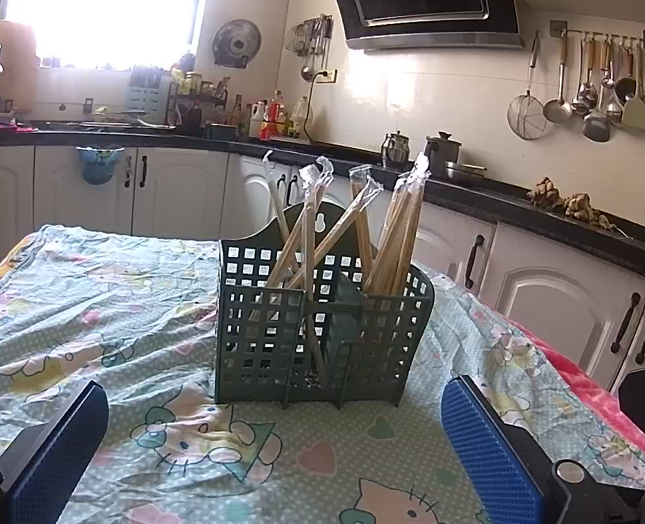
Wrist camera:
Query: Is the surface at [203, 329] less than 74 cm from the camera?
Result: yes
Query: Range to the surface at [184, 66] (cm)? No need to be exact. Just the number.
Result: 196
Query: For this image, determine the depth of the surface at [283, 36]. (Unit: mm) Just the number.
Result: 2254
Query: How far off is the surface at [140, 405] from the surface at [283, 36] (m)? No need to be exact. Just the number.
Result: 2.48
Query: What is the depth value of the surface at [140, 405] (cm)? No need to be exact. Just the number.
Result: 28
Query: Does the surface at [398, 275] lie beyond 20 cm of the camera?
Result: yes
